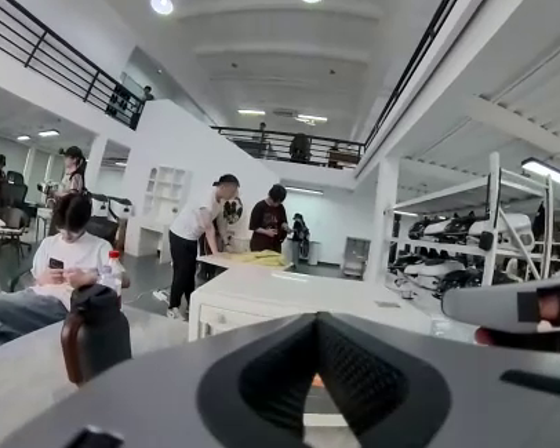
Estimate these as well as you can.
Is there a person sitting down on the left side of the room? Yes, someone in a white T-shirt is sitting on the left.
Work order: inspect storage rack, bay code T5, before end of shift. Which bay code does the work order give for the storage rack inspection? The work order gives bay code T5.
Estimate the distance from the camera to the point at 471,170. 2.79 m.
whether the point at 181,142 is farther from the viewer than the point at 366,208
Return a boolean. False
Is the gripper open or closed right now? It looks open.
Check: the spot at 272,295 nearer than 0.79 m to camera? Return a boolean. True
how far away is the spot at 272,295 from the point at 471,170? 4.43 m.
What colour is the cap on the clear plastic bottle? The bottle's cap is red.
